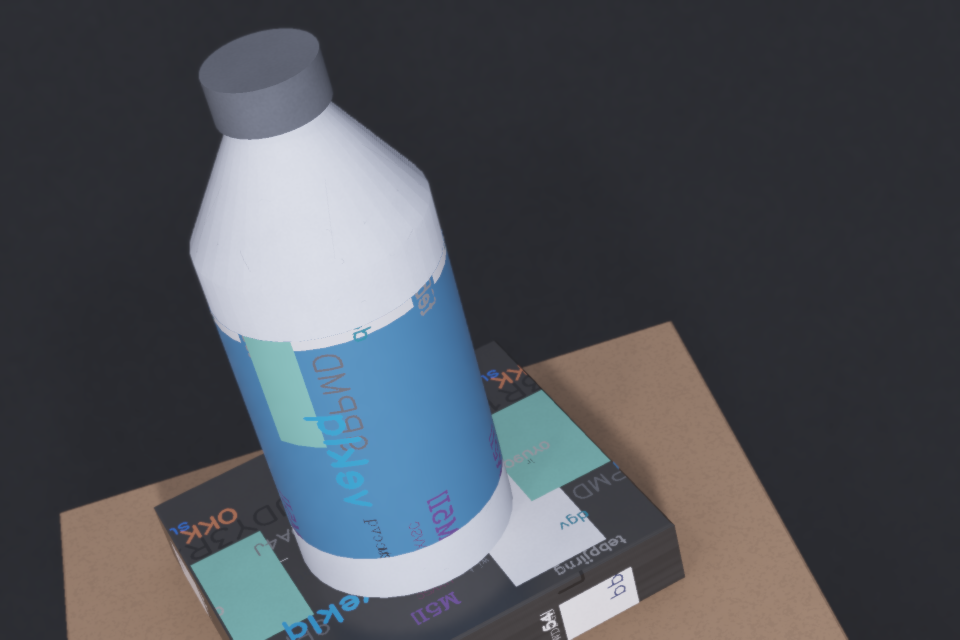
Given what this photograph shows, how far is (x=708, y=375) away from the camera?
85.6 cm

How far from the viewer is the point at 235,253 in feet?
1.49

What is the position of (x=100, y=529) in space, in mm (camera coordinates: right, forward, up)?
(-122, 595, -67)

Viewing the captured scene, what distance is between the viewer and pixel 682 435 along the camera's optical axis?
0.57 m

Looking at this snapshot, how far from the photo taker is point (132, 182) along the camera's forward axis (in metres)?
1.11

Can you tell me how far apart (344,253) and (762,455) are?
1.300 ft

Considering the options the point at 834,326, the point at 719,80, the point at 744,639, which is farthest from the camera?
the point at 719,80

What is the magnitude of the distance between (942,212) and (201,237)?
0.54m

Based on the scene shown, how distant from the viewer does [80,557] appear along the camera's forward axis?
587 mm

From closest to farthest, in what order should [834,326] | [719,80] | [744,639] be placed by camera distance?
[744,639] < [834,326] < [719,80]

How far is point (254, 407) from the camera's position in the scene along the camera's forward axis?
0.49 m

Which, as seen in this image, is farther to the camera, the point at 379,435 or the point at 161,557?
the point at 161,557

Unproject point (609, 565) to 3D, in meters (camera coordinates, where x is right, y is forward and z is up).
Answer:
(0.035, 0.507, -0.067)

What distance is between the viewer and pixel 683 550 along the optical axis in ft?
1.75

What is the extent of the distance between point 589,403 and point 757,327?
0.30m

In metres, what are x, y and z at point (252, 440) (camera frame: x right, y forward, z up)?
(-0.109, 0.889, -0.058)

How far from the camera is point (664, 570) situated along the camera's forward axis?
0.52 meters

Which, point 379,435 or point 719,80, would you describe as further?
point 719,80

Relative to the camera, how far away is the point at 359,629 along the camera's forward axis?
50.4 cm

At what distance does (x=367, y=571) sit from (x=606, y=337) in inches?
15.87

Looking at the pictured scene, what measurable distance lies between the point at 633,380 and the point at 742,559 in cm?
9.1

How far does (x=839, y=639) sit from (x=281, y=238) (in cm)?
18.4
